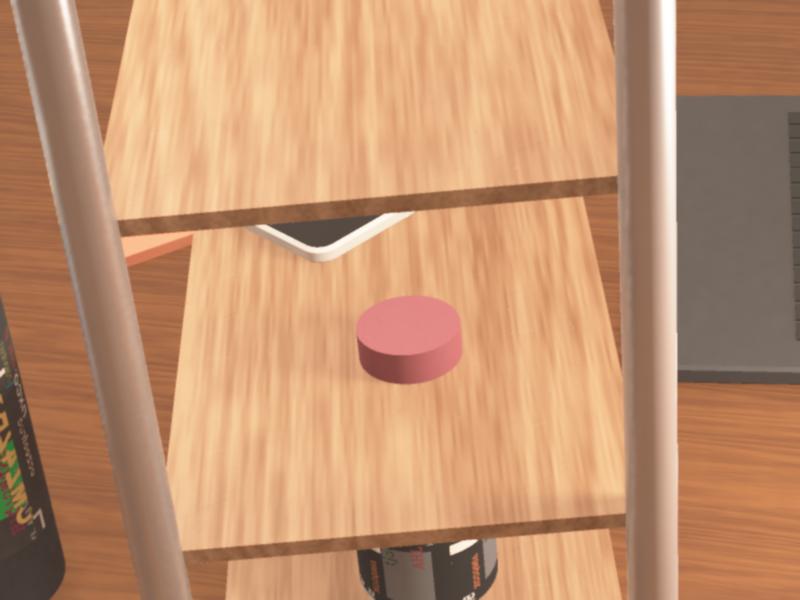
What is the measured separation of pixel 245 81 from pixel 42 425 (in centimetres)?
40.2

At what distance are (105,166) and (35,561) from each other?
0.352 m

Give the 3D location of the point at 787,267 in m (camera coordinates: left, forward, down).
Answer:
(-0.228, 1.113, -0.019)

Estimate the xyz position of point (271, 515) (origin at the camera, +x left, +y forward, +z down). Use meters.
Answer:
(0.050, 0.740, 0.084)

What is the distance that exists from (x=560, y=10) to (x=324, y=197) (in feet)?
0.525

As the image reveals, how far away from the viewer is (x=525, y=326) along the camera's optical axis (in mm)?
833

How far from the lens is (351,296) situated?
2.836 ft

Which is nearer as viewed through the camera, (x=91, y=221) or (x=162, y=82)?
(x=91, y=221)

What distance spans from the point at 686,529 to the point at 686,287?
20.1 cm

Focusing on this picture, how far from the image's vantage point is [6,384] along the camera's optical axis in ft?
2.882

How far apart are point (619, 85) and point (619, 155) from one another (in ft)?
0.088

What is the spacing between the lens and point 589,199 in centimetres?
121.9

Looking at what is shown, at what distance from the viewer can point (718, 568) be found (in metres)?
0.922

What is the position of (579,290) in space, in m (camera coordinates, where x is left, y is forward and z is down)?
(-0.081, 0.853, -0.004)

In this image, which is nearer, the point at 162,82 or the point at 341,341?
the point at 162,82

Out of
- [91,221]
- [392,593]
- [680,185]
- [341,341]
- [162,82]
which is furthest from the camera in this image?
[680,185]

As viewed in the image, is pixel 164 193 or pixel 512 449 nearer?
pixel 164 193

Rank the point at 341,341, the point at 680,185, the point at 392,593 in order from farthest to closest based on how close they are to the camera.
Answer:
1. the point at 680,185
2. the point at 392,593
3. the point at 341,341

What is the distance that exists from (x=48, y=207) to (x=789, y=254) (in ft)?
1.609

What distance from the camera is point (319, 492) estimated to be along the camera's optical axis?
29.51 inches

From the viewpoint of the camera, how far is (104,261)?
0.643 meters

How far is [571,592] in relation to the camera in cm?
90.6

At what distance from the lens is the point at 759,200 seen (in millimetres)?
1178
